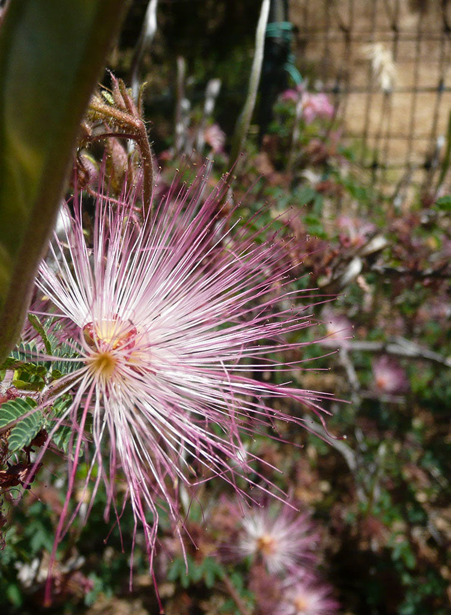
Question: How far away does the pink fairy duster flower at (169, 345) sit from the point where this was shot? No need to be exact. Answer in a sentence.
Answer: In camera coordinates, the pink fairy duster flower at (169, 345) has a depth of 10 centimeters.

